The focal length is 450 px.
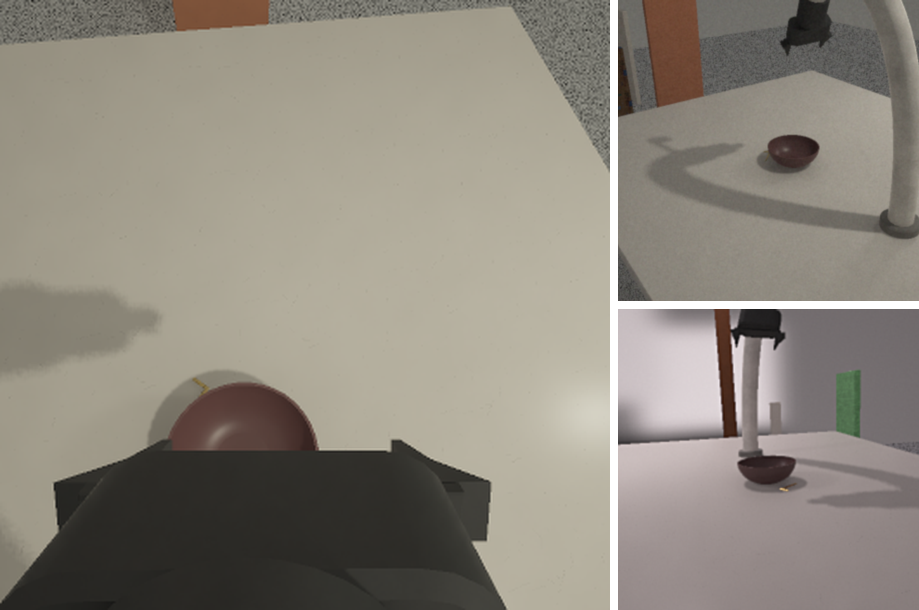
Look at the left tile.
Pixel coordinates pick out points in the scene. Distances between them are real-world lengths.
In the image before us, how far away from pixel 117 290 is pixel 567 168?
666 mm

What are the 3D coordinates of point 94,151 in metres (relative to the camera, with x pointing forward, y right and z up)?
(0.590, -0.271, 0.198)

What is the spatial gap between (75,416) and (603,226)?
73.5 cm

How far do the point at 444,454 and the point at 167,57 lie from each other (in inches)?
25.80

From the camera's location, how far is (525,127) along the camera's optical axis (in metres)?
0.705

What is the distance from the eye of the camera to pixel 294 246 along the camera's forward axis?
0.576 m

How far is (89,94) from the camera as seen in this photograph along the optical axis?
62.1cm

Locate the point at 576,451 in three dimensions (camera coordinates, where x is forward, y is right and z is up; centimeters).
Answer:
(52.6, 31.9, -17.2)

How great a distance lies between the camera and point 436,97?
70.3cm

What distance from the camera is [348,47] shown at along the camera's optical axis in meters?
0.718

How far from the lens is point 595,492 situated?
1.676 feet

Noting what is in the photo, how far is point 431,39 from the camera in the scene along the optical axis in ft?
2.462

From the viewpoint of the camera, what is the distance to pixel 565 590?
47.0 cm

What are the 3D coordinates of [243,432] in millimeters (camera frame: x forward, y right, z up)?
(483, -65, -136)

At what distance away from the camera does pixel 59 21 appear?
163.5 centimetres
